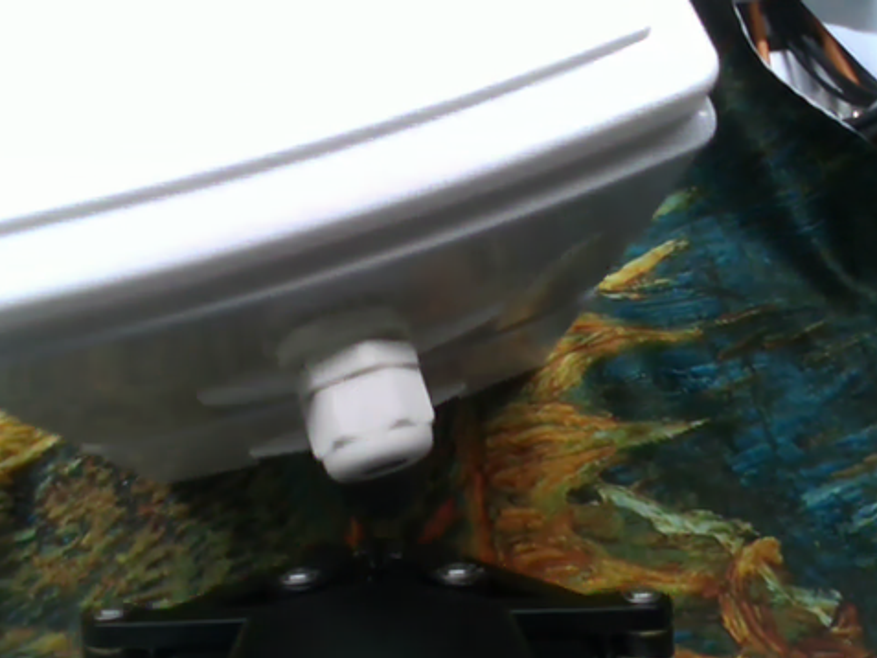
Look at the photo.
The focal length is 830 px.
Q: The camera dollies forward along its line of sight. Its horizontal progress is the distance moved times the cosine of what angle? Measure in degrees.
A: Roughly 73 deg.
